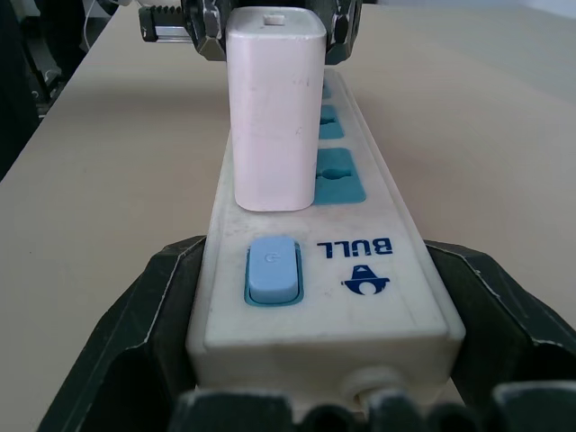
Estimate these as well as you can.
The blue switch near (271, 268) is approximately 1.2 centimetres in width.
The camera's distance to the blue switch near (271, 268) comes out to 7.7 centimetres.
